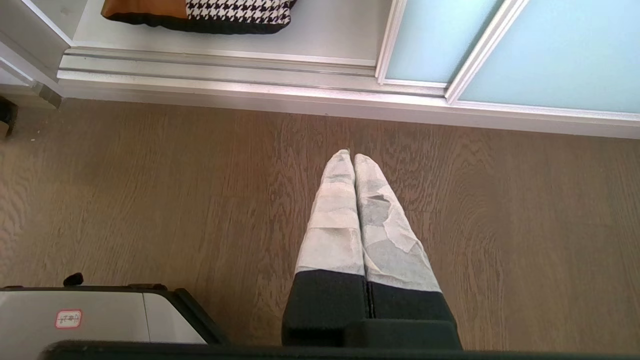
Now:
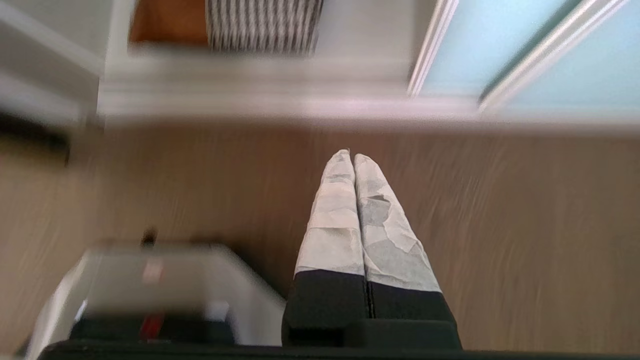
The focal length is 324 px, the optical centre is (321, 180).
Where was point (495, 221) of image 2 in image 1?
[457, 212]
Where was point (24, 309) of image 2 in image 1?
out of view
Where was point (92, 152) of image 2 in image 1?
[40, 125]
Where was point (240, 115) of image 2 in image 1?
[208, 95]
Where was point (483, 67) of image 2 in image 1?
[442, 46]
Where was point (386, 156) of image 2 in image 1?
[351, 145]
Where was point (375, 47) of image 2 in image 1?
[344, 42]
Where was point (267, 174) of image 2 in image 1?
[230, 157]
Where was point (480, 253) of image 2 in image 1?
[443, 244]
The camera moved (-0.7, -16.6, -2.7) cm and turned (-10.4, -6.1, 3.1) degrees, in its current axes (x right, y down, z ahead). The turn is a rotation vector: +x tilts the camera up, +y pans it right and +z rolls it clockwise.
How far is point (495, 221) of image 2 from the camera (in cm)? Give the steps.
Same point in image 1: (457, 212)
Lens distortion: small
With the camera's turn undone = (457, 212) rotated by (10.4, 6.1, -3.1) degrees = (500, 144)
Disparity in y = 144 - 221 = -77 px
Pixels from centre = 144 - 180 = -36 px
Depth = (focal length * move down - pixels from centre * move ahead) / disparity = (324 * (-16.6) - (-36) * (-2.7)) / (-77) = (-5378.4 - 97.2) / (-77) = -5475.6 / (-77) = 71.1 cm
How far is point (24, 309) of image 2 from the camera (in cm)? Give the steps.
Same point in image 1: out of view, so can't triangulate
Depth by eye: about 79.0 cm
